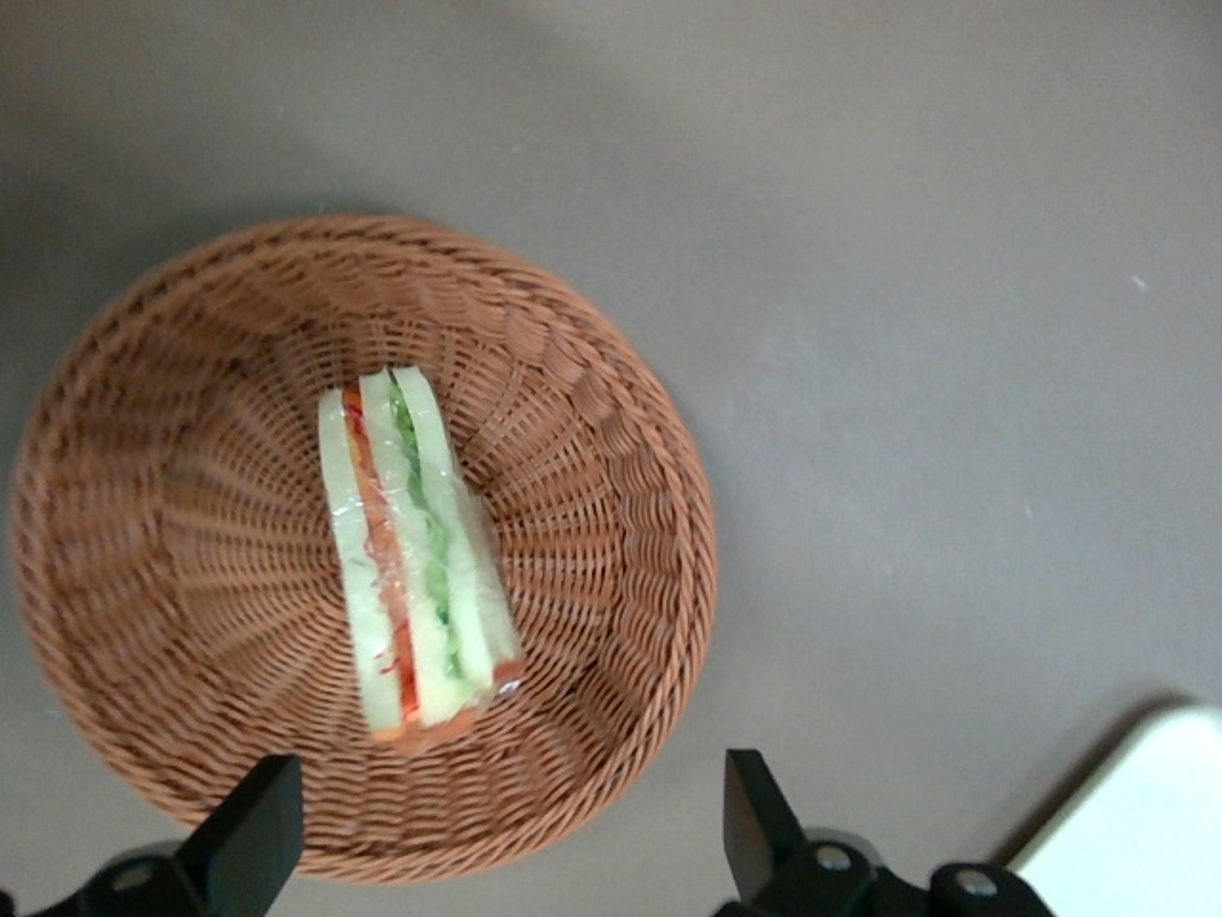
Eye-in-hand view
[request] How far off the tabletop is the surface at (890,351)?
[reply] Its height is 0.0 cm.
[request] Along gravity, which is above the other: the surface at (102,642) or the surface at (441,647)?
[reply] The surface at (441,647) is higher.
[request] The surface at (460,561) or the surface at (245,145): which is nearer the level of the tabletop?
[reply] It's the surface at (245,145).
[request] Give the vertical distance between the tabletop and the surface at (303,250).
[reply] It's 5.5 cm up.
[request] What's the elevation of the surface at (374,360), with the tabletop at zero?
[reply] Its height is 1.7 cm.
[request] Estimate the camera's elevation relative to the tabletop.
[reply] The camera is at 35.0 cm.
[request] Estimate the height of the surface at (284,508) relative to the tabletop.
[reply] Its height is 1.7 cm.
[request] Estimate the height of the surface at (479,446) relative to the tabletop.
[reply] It's 1.7 cm up.
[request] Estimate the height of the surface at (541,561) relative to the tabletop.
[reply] Its height is 1.6 cm.
